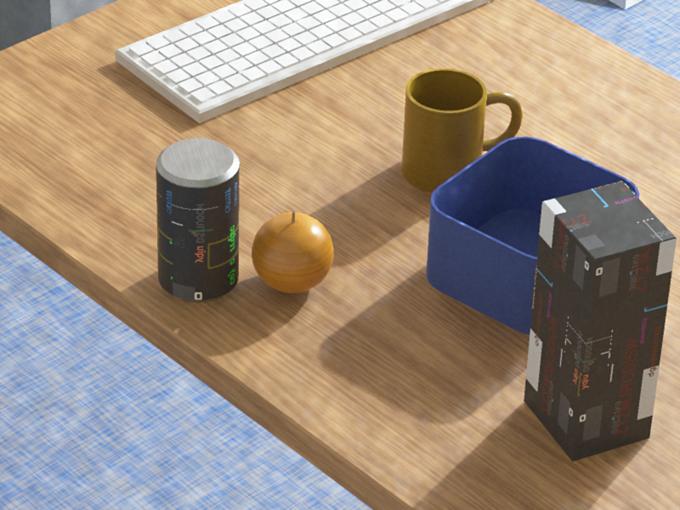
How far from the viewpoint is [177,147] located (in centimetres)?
202.1

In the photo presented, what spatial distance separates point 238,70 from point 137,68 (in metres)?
0.093

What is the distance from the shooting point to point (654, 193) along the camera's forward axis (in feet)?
7.217

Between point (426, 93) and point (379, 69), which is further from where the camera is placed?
point (379, 69)

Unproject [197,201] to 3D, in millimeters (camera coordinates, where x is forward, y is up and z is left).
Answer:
(1994, 42, 112)

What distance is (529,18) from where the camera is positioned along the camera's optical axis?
242.5cm

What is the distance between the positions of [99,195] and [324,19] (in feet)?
1.080

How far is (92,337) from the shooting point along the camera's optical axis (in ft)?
11.271

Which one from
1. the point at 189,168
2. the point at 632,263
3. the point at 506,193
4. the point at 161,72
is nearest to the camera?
the point at 632,263

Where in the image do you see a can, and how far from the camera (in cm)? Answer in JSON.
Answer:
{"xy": [197, 219], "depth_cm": 200.4}

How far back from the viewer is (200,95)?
2.272m

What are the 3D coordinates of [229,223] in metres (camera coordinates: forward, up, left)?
(2.022, 0.025, 0.089)

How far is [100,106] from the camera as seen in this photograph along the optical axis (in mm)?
2283

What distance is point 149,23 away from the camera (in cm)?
239.9

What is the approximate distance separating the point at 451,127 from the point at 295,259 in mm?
208

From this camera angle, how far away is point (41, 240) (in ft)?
6.986

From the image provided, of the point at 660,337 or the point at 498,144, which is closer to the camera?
the point at 660,337

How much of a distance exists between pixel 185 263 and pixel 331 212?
7.16 inches
